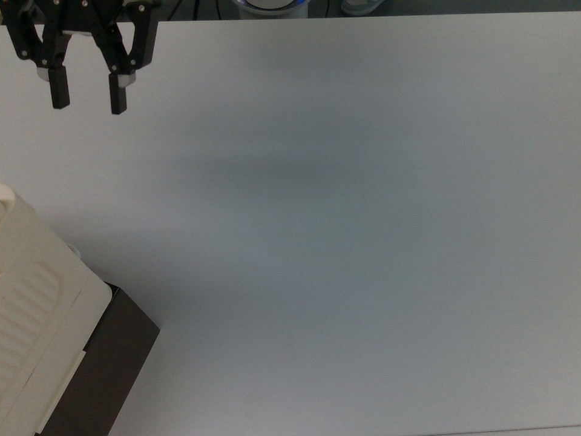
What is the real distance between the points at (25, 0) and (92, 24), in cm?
6.7
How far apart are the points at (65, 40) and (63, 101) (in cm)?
5.7
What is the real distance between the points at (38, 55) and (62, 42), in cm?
2.5
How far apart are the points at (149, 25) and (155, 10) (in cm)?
1.6
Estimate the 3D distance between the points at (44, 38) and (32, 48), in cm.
2.3
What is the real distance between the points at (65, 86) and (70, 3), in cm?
8.4
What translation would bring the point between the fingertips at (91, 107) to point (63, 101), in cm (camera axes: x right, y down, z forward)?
-2.6, -0.6, -0.1
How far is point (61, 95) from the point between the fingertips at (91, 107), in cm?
2.8
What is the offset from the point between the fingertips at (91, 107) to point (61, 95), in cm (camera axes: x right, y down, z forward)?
-2.6, -1.0, -0.6
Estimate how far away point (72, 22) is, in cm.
48.1
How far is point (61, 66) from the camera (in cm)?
51.4
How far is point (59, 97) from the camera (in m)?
0.516
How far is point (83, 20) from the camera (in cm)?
47.9
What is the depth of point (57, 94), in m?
0.512
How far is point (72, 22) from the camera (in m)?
0.481
